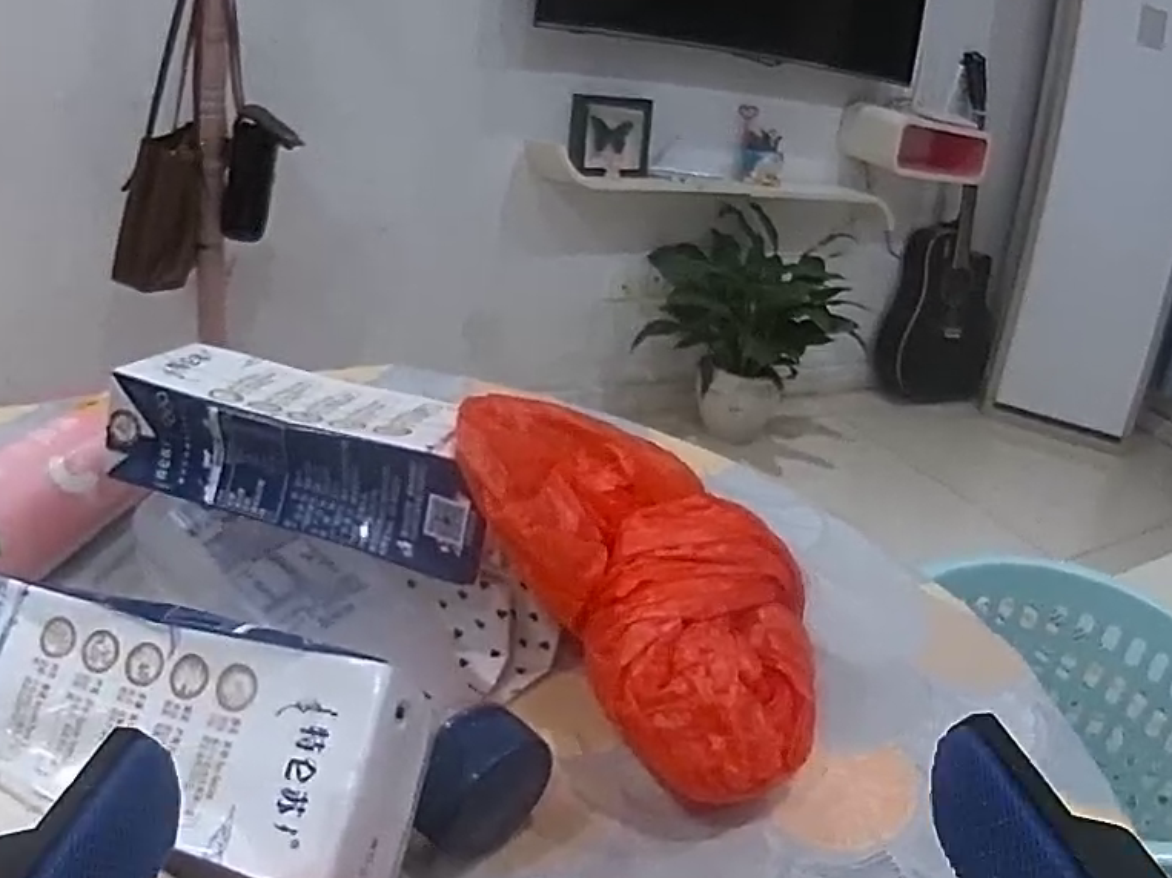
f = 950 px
[request] Imagine someone sliding the orange plastic bag at <681, 594> over to the blue box at <220, 429>. Right or left, in the image?
[reply] left
[request] I need the dark blue cap at <484, 782> at the orange plastic bag at <681, 594>. Do I move it left or right in the picture?
[reply] right
[request] In the camera image, is the blue box at <220, 429> up or down from the orange plastic bag at <681, 594>?
[reply] up
[request] The blue box at <220, 429> won't move. To reach it, does the dark blue cap at <484, 782> go up or down in the image?
[reply] up
